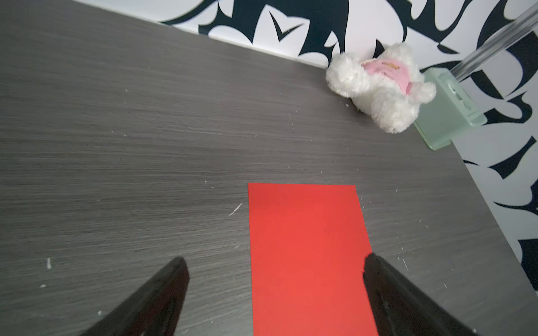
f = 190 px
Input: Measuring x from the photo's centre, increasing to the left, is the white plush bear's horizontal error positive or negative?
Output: negative
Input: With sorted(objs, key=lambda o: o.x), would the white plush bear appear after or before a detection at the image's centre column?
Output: after
